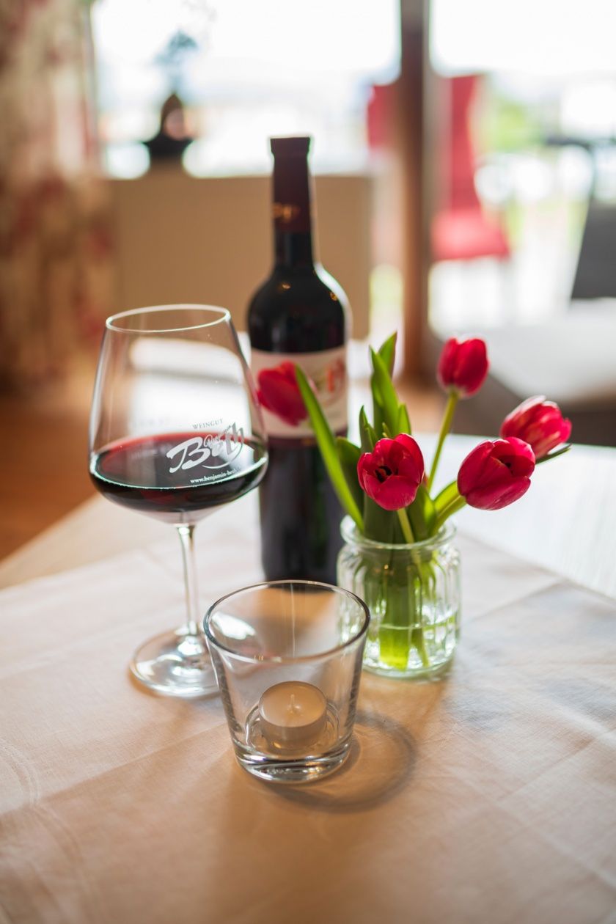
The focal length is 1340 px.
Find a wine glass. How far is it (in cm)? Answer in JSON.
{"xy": [175, 449], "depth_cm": 76.1}
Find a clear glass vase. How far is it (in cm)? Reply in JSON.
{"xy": [405, 600], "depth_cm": 77.7}
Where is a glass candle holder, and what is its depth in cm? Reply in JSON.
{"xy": [289, 675], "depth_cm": 67.4}
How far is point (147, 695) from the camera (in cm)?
76.3
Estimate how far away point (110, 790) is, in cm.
68.2
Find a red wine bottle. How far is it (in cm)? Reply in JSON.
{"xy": [312, 345], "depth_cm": 84.2}
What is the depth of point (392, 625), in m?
0.779
